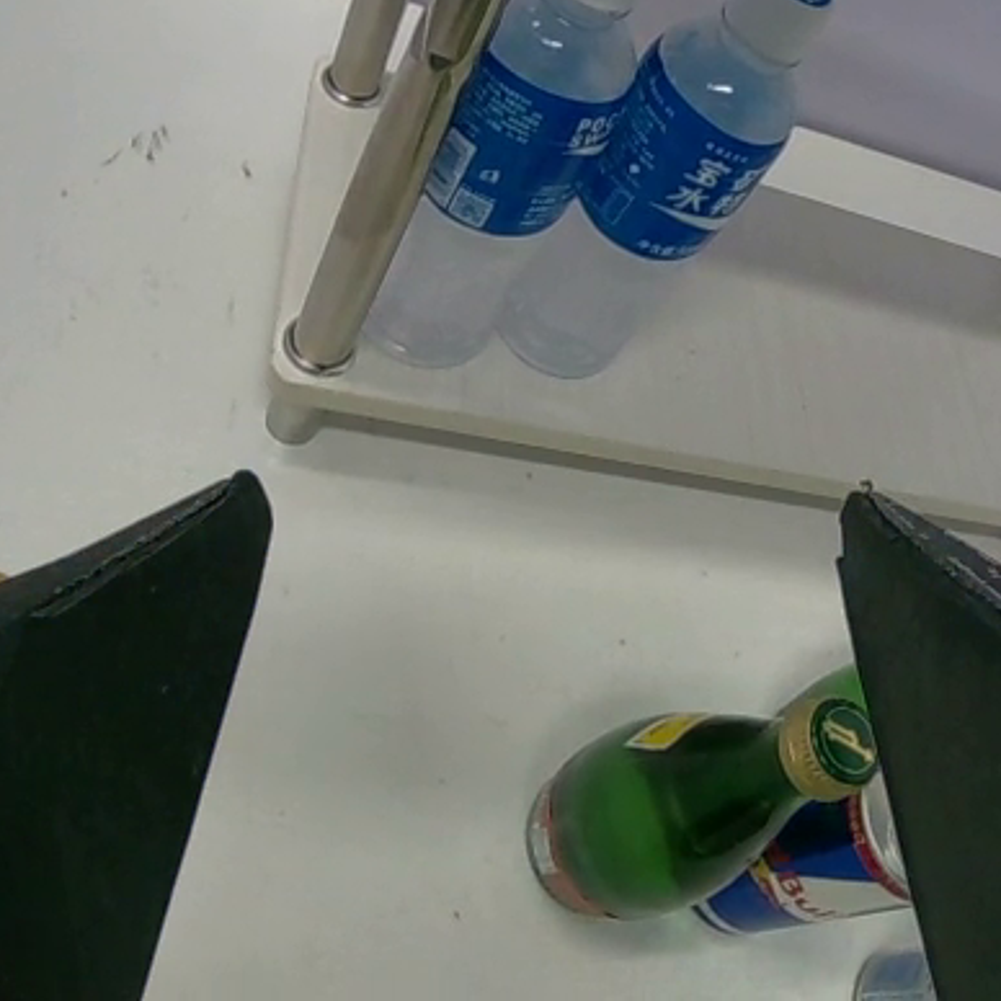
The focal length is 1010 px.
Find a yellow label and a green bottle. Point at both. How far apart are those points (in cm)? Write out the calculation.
Yellow label: at (664, 731), depth ≈ 35.9 cm
Green bottle: at (664, 806), depth ≈ 33.7 cm
Offset across the image ≈ 1.8 cm
Depth offset = 35.9 - 33.7 = 2.2 cm
Straight-line distance = √(offset across the image² + depth offset²) = √(1.8² + 2.2²) = 2.8 cm
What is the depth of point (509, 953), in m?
0.398
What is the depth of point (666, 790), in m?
0.339
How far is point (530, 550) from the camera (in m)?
0.493
